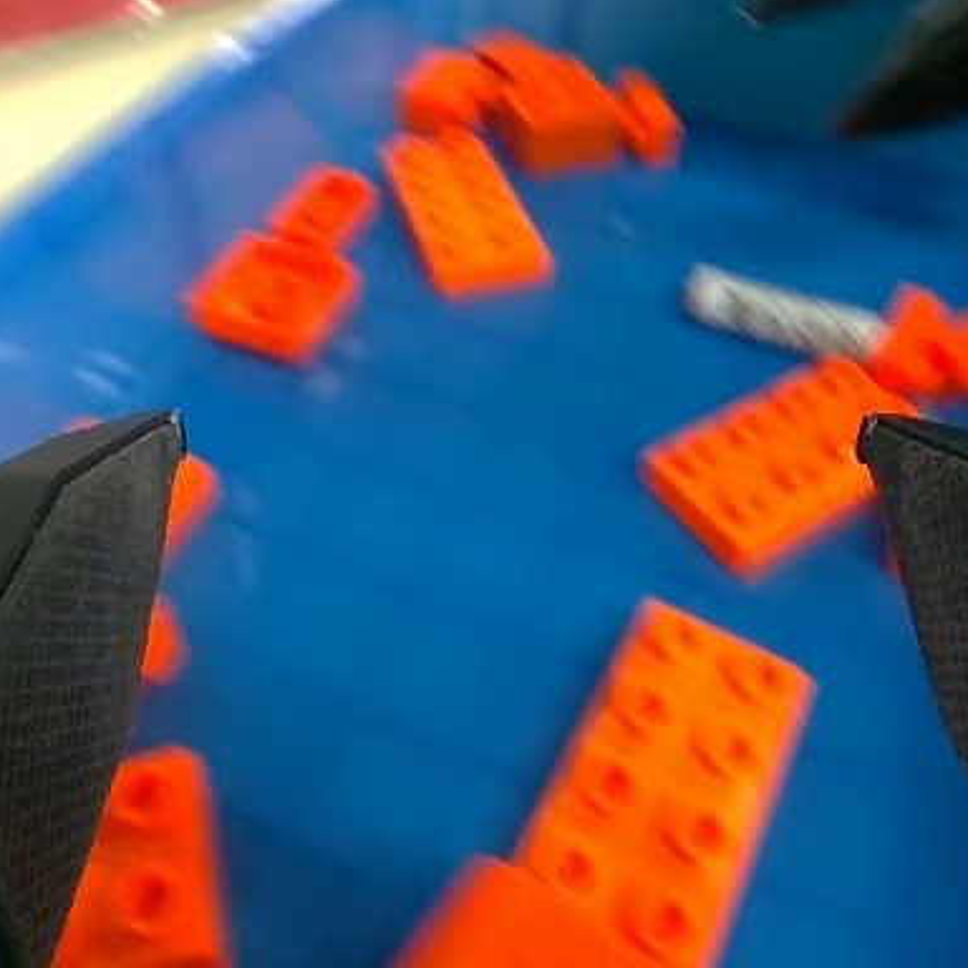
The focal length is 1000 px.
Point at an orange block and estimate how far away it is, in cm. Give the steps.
Position in the image: (649, 823)
Edge pixels: (571, 748), (760, 837)
Apparent size = sqrt((760 - 571)^2 + (837 - 748)^2) = 209 px
Actual size: about 3.2 cm
Depth = focal length * actual size / apparent size = 1000 * 3.2 / 209 = 15.3 cm
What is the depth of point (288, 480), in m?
0.22
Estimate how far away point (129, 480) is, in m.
0.09
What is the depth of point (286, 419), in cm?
23.2
